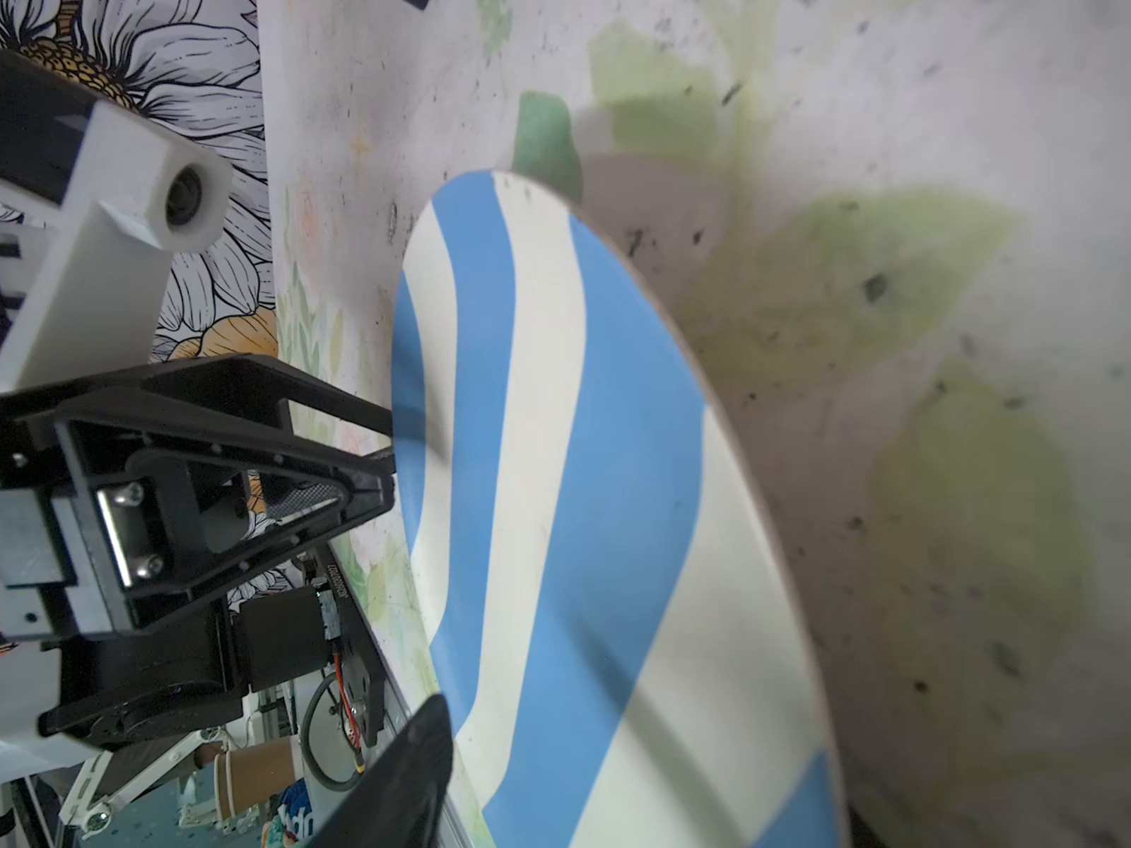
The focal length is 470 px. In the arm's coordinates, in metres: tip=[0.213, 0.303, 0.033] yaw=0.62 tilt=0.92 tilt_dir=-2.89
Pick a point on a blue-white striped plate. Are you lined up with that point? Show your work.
Blue-white striped plate: pixel (626, 669)
Going straight down, the gripper lands at: (613, 703)
Error right in the image ≈ 0.003 m
Error up in the image ≈ 0.010 m
Image right, in the arm's axes = (cos(yaw), sin(yaw)) = (cos(0.62), sin(0.62)) = (0.814, 0.581)
Image up, in the arm's axes = (-sin(yaw), cos(yaw)) = (-0.581, 0.814)
Move = error right · image right + error up · image up = 0.003 · (0.814, 0.581) + 0.010 · (-0.581, 0.814) = (-0.003, 0.010) m
Goal = tip + move = (0.213, 0.303) + (-0.003, 0.010) = (0.210, 0.313) m
Distance to move = √((-0.003)² + 0.010²) = 0.010 m
Lined up (within 0.02 m)? 0.010 < 0.02, so yes
